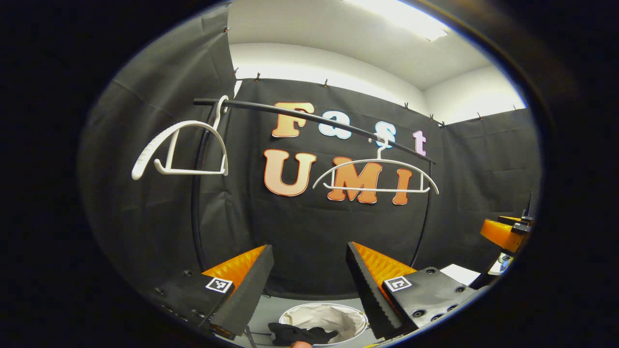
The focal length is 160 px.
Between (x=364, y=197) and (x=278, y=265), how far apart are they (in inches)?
32.62

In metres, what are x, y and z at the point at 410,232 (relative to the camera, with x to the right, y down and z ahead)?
(0.797, 0.510, 0.937)

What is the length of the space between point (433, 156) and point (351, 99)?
0.805 meters

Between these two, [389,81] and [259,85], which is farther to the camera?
[389,81]

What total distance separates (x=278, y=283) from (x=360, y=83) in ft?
7.464

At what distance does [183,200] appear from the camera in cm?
56.3

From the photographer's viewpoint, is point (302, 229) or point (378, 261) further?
point (302, 229)

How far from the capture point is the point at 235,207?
0.933 metres

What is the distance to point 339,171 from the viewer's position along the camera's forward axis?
99.3 centimetres

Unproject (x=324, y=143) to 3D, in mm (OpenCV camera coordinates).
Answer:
(106, -237, 1002)

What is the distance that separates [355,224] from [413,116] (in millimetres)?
1042

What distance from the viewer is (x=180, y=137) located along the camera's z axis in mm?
504

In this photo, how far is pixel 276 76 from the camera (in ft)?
3.490

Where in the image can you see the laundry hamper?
(333, 316)

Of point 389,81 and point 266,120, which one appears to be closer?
point 266,120

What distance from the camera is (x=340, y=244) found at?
37.71 inches

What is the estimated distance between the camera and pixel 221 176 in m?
0.878

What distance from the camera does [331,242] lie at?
0.960m
